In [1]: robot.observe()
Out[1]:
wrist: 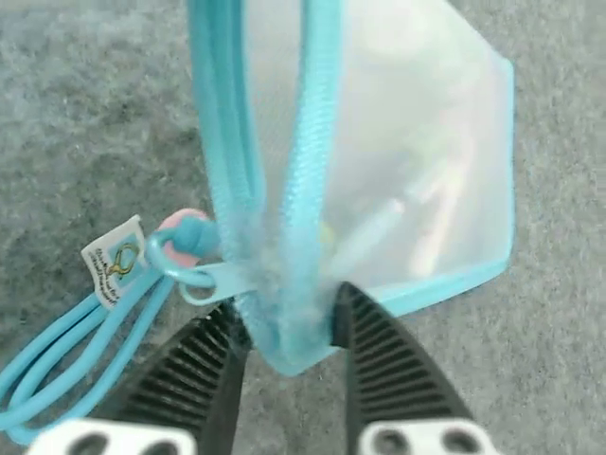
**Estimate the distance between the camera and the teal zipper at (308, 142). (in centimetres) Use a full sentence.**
The photo places the teal zipper at (308, 142) at a depth of 10.5 centimetres.

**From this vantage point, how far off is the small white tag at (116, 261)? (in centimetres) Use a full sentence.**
In camera coordinates, the small white tag at (116, 261) has a depth of 18.1 centimetres.

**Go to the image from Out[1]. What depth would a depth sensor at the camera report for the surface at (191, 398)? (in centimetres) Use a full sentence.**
Looking through the camera, the surface at (191, 398) is about 8.7 centimetres away.

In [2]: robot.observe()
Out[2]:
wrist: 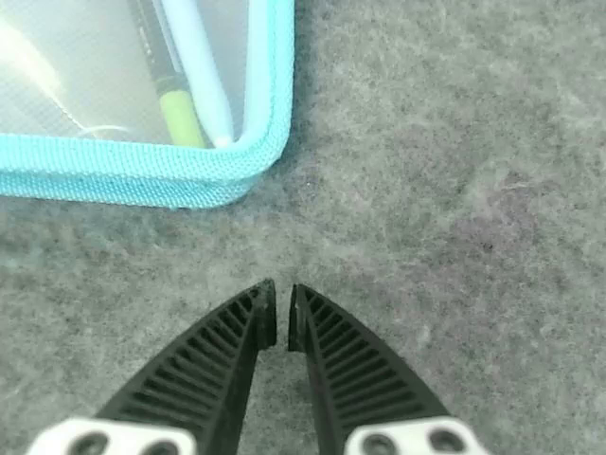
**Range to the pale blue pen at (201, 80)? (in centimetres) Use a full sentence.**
The distance from the camera to the pale blue pen at (201, 80) is 15.3 centimetres.

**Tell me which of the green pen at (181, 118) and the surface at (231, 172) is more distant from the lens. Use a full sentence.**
Out of the green pen at (181, 118) and the surface at (231, 172), the one further from the camera is the green pen at (181, 118).

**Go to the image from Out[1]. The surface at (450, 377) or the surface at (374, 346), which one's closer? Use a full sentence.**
Comparing the surface at (374, 346) with the surface at (450, 377), the nearer to the camera is the surface at (374, 346).

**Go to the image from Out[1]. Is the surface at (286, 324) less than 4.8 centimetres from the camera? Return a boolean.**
false

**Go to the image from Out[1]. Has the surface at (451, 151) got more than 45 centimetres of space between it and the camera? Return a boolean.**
false

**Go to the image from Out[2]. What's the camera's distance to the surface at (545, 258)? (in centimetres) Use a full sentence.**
The camera sees the surface at (545, 258) at a depth of 15.6 centimetres.

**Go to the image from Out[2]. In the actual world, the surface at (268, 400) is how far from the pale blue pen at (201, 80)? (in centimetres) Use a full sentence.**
The estimated distance from the pale blue pen at (201, 80) to the surface at (268, 400) is 11.2 centimetres.

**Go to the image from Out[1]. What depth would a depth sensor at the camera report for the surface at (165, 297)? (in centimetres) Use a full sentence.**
The z-distance from the camera to the surface at (165, 297) is 18.6 centimetres.

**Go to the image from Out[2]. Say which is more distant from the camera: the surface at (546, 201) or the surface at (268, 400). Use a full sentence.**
Seen from the camera, of the surface at (546, 201) and the surface at (268, 400) the further one is the surface at (546, 201).

